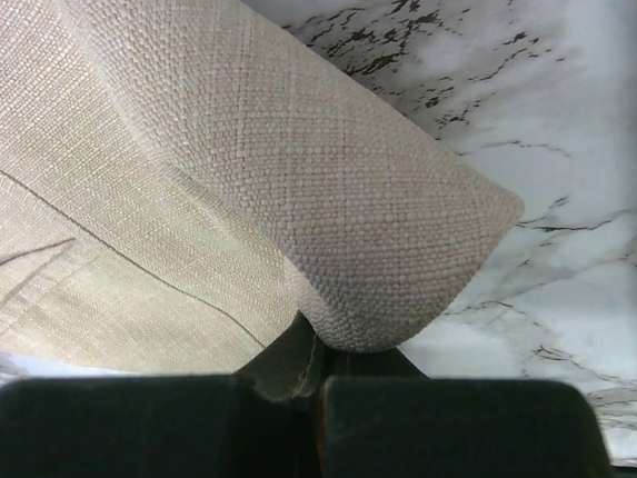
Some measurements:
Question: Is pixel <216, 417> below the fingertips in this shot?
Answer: Yes

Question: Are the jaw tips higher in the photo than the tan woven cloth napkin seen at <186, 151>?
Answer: No

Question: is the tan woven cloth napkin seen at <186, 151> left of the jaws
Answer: Yes

